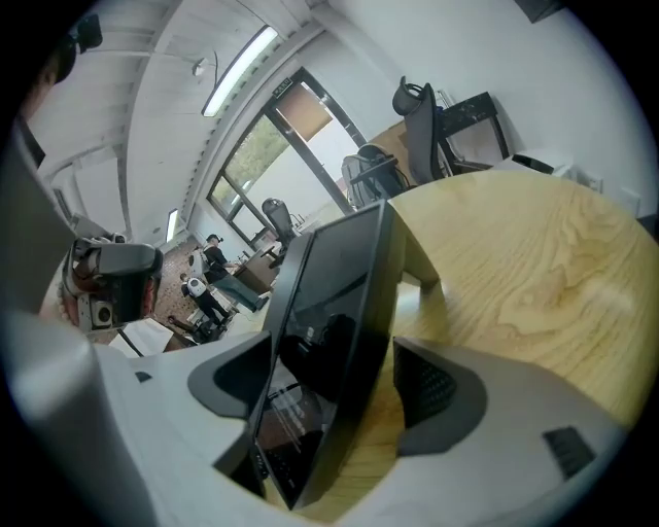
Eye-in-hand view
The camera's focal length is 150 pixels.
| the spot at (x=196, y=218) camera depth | 10 feet |
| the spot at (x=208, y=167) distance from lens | 7 feet |
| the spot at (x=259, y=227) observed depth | 10 feet |
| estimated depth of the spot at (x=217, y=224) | 10 feet |
